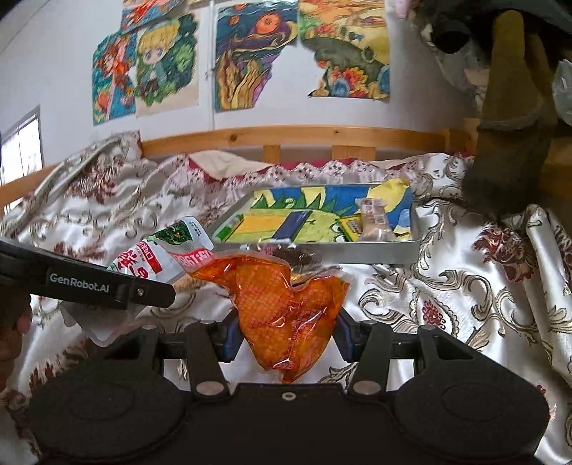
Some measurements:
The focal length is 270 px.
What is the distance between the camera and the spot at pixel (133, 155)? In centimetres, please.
64.1 centimeters.
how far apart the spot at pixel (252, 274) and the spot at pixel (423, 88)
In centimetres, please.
78.0 centimeters.
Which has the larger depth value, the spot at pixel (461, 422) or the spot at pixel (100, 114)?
The spot at pixel (100, 114).
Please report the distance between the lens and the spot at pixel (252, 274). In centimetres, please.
13.3 centimeters.
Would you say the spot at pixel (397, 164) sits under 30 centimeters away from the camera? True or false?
False.
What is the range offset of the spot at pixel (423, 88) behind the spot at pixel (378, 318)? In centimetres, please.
34.2 centimeters.
